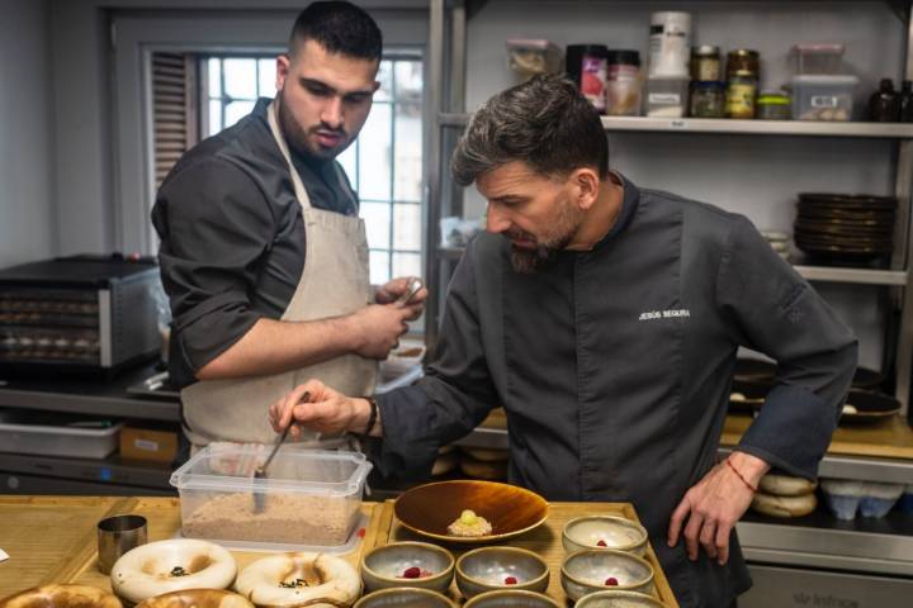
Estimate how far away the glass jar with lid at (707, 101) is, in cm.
271.1
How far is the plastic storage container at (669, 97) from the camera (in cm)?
269.9
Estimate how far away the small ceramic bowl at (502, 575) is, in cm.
139.7
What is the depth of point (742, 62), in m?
2.72
